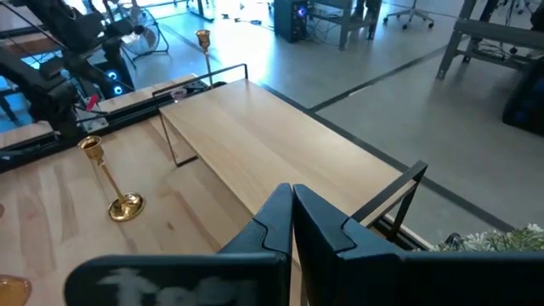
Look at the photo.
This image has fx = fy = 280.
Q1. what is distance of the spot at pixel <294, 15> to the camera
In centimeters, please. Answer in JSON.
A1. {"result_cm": 331}

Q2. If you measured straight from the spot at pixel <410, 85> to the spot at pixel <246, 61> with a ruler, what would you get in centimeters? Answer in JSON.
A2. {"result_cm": 176}

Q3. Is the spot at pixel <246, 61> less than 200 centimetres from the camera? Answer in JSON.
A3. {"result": false}

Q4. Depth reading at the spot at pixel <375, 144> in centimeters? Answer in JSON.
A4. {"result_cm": 198}

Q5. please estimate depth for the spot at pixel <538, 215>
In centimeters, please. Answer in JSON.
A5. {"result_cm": 148}

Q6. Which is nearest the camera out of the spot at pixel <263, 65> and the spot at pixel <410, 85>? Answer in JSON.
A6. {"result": "spot at pixel <410, 85>"}

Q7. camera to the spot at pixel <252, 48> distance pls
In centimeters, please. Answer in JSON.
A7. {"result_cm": 346}

